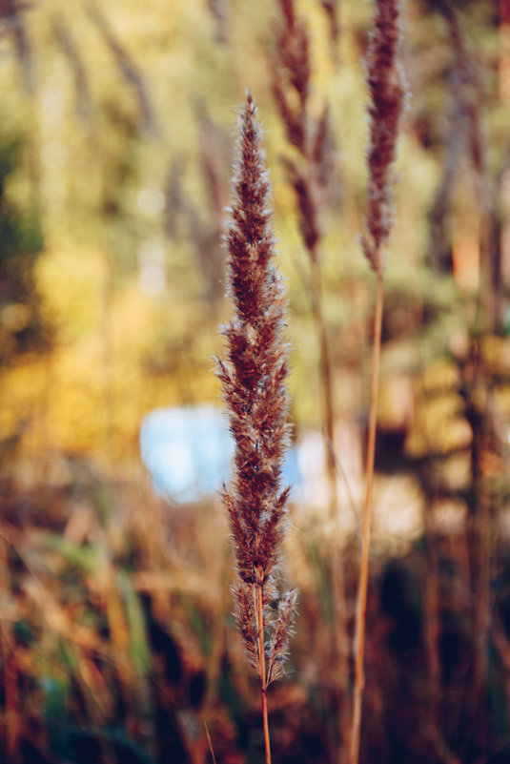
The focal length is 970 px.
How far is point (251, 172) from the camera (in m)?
0.330
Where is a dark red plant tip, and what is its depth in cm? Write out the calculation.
Position in the image: (255, 403)
Edge pixels: (251, 98), (265, 680)
Span in the image = sqrt((265 - 251)^2 + (680 - 98)^2) = 582 px
Actual span: about 20.0 cm
Distance from the camera = focal length * actual span / span in the image = 970 * 20.0 / 582 = 33.3 cm
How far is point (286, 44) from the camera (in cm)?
46.0
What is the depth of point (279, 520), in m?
0.338
